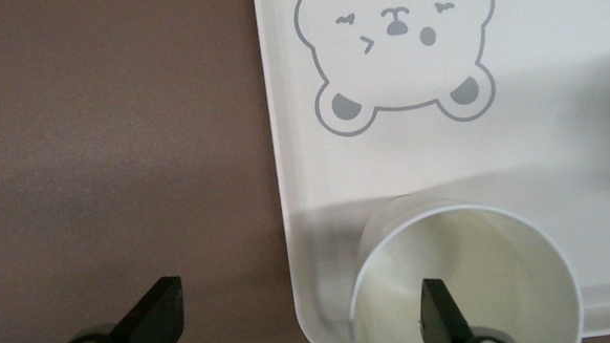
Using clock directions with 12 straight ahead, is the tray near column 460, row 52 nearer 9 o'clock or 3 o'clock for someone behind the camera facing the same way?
3 o'clock

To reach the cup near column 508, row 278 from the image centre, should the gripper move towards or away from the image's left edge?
away from

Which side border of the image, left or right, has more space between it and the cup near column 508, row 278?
left

